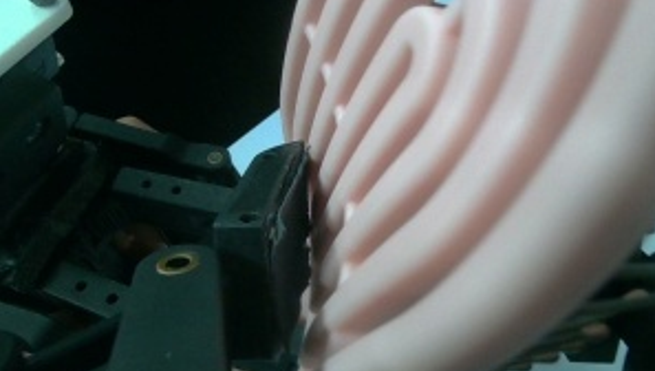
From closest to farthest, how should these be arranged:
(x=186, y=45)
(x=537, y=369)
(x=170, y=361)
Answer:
(x=170, y=361) < (x=537, y=369) < (x=186, y=45)

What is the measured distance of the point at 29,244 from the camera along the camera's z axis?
0.466 feet

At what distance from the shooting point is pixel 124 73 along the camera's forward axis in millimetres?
919

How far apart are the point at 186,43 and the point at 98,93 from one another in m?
0.189

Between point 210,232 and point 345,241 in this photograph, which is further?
point 210,232

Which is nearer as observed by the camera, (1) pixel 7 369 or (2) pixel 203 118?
(1) pixel 7 369

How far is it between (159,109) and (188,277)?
97.2cm

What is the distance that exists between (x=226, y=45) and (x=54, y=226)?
0.892 metres

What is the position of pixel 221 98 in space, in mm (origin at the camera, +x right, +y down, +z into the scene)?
(-223, -186, 1022)

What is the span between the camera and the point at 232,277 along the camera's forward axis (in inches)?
3.24

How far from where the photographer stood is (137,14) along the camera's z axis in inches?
34.90

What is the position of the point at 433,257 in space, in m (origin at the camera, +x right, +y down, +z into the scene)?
(0.013, 0.009, 0.060)

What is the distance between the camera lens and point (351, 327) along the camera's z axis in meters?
0.077

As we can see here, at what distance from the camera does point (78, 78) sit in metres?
0.891

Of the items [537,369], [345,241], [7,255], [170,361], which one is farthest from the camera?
[537,369]

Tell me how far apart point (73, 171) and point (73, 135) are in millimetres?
14

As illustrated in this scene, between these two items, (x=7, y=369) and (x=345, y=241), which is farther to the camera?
(x=345, y=241)

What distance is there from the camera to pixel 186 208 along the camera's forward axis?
0.518 feet

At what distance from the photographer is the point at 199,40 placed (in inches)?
37.42

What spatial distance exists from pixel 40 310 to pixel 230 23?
0.905 metres

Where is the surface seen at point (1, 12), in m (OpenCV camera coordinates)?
(-0.081, -0.043, 0.121)

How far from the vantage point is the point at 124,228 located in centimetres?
17.1
